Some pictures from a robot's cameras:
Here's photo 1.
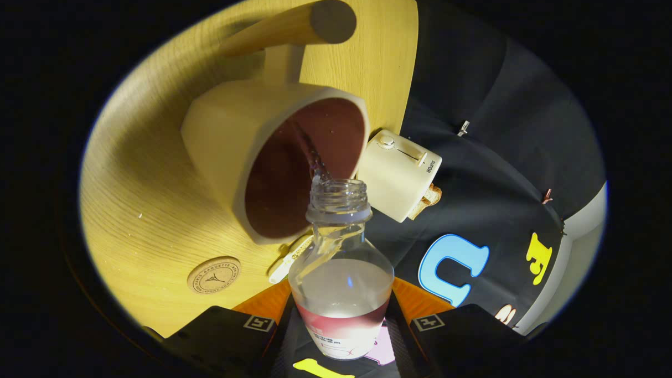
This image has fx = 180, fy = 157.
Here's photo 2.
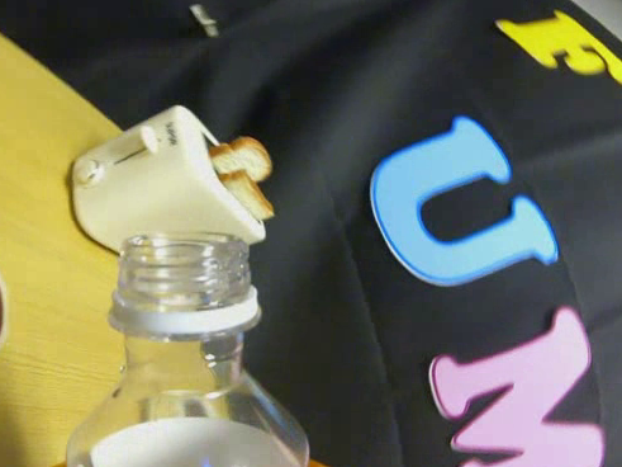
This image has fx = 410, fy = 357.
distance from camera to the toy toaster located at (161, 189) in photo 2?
38.3 centimetres
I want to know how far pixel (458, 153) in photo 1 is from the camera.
76.5 centimetres
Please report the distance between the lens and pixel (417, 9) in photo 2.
90.4 centimetres
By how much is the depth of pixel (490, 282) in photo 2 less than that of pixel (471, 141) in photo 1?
14.2 centimetres
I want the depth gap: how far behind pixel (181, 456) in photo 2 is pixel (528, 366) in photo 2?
50.4 centimetres
